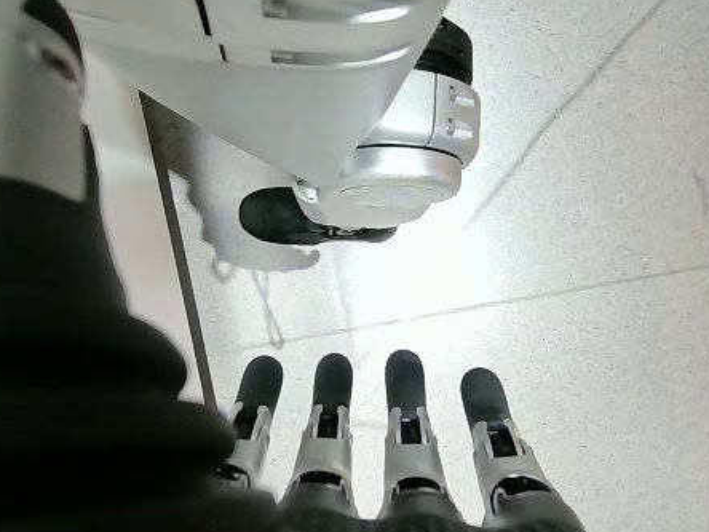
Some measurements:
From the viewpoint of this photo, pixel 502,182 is 53.8 cm away.
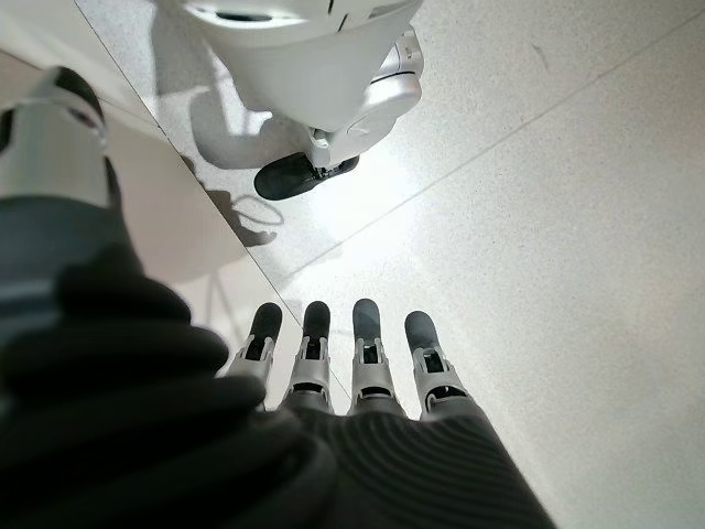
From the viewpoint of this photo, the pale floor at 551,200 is 57.0 cm away.
